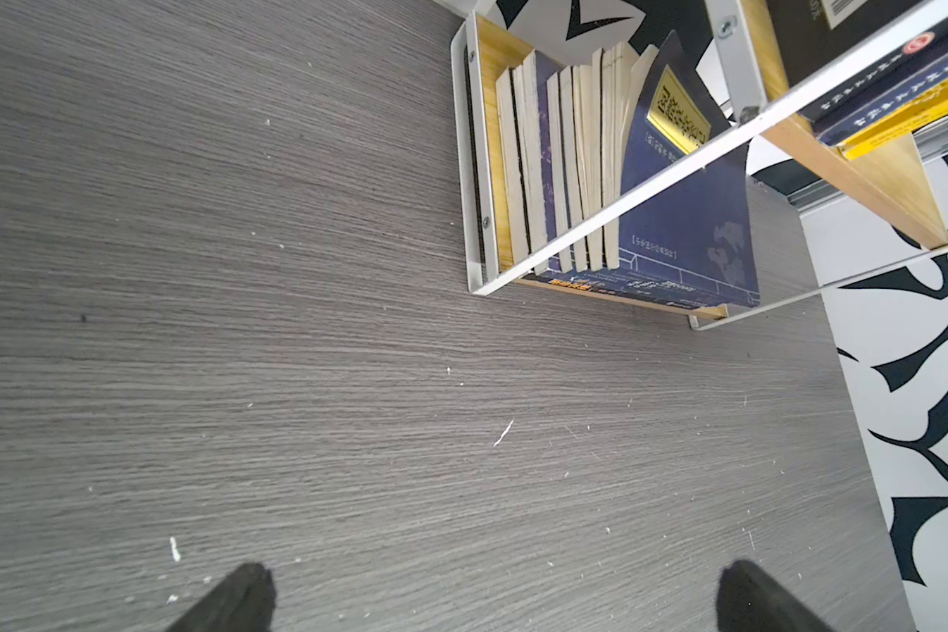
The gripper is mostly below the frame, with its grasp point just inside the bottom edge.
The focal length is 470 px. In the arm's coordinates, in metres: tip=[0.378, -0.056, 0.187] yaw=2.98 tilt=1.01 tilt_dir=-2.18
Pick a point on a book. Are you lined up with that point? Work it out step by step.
Book: pixel (942, 56)
Going straight down, the gripper lands at: (282, 562)
Error right in the image ~ 0.133 m
Error up in the image ~ 0.150 m
Image right, in the arm's axes = (cos(yaw), sin(yaw)) = (cos(2.98), sin(2.98)) = (-0.987, 0.161)
Image up, in the arm's axes = (-sin(yaw), cos(yaw)) = (-0.161, -0.987)
Move = error right * image right + error up * image up = 0.133 * (-0.987, 0.161) + 0.150 * (-0.161, -0.987) = (-0.155, -0.127) m
Target = tip + move = (0.378, -0.056) + (-0.155, -0.127) = (0.223, -0.183) m
Distance to move = sqrt((-0.155)**2 + (-0.127)**2) = 0.200 m
Lined up (within 0.02 m)? 0.200 >= 0.02, so no
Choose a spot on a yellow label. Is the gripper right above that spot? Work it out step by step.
Yellow label: pixel (675, 115)
Going straight down, the gripper lands at: (282, 562)
Error right in the image ~ 0.171 m
Error up in the image ~ 0.245 m
Image right, in the arm's axes = (cos(yaw), sin(yaw)) = (cos(2.98), sin(2.98)) = (-0.987, 0.161)
Image up, in the arm's axes = (-sin(yaw), cos(yaw)) = (-0.161, -0.987)
Move = error right * image right + error up * image up = 0.171 * (-0.987, 0.161) + 0.245 * (-0.161, -0.987) = (-0.208, -0.214) m
Target = tip + move = (0.378, -0.056) + (-0.208, -0.214) = (0.170, -0.270) m
Distance to move = sqrt((-0.208)**2 + (-0.214)**2) = 0.298 m
Lined up (within 0.02 m)? 0.298 >= 0.02, so no
